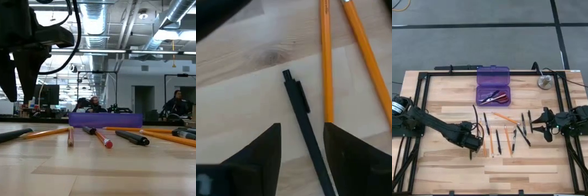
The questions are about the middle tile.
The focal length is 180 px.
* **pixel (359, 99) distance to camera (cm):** 16.9
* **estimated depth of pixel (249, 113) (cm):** 16.2
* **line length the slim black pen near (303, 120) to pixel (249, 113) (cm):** 5.0
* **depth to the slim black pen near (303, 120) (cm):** 16.3
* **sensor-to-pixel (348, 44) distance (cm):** 16.2
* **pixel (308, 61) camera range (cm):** 16.1
